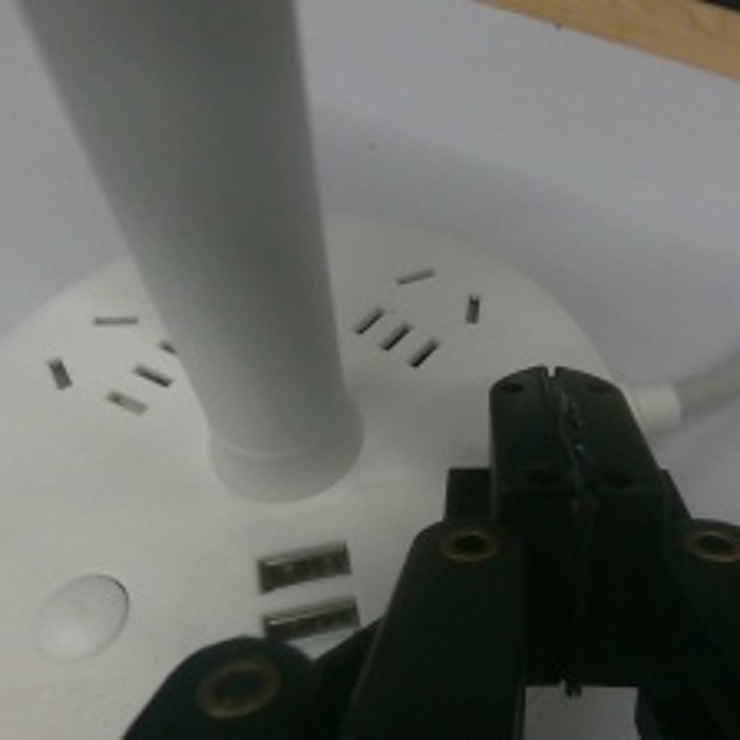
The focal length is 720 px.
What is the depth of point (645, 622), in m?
0.08
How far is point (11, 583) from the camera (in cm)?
10.0
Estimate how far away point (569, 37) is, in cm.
25.7
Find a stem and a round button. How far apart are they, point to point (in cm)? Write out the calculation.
Stem: pixel (209, 213), depth ~ 7.0 cm
Round button: pixel (80, 612), depth ~ 9.8 cm
Gap in the image plane ~ 5.5 cm
Depth gap = 9.8 - 7.0 = 2.8 cm
Total distance = sqrt(gap in the image plane**2 + depth gap**2) = sqrt(5.5**2 + 2.8**2) = 6.2 cm
